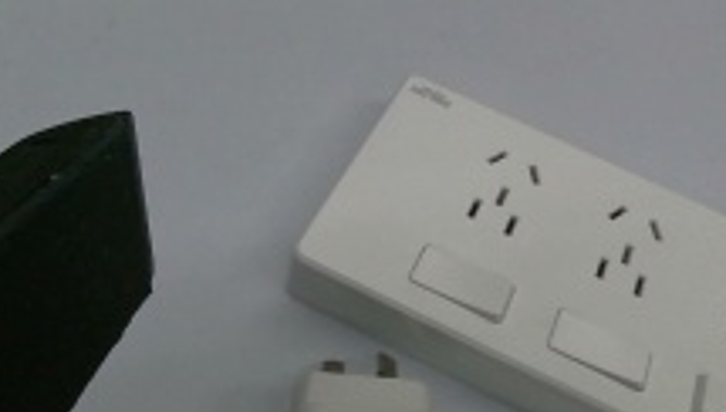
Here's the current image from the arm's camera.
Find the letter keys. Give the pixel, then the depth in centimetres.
no letter keys visible
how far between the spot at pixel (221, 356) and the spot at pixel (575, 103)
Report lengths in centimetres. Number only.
17.0
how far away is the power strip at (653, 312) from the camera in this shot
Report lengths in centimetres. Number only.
22.0
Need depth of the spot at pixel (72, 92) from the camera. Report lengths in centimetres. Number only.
27.4
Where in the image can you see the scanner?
scanner not visible
